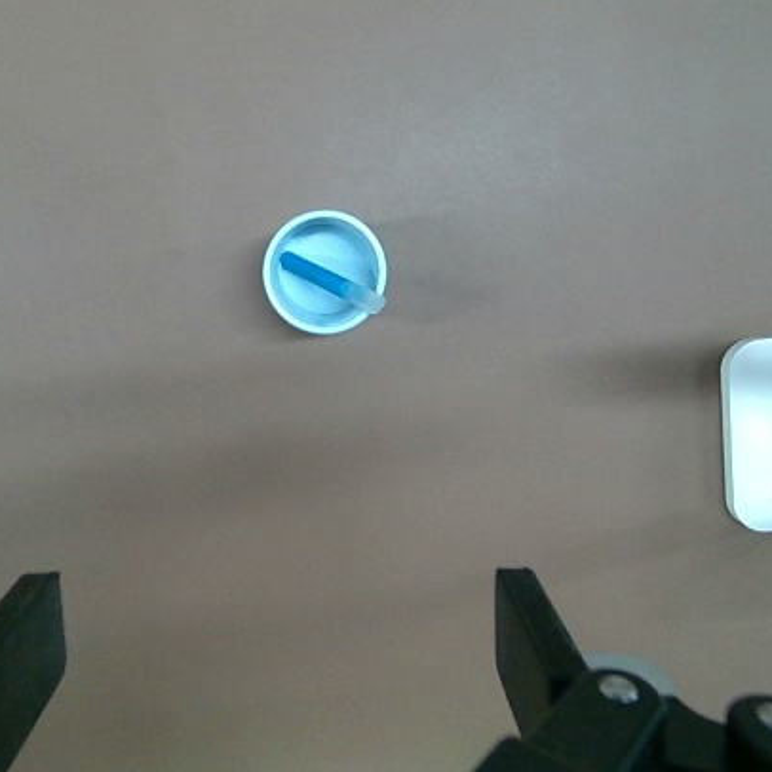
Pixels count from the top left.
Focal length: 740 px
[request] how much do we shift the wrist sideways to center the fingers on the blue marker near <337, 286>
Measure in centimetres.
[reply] right 2.3
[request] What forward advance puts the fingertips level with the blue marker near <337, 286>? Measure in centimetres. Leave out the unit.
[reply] 43.7
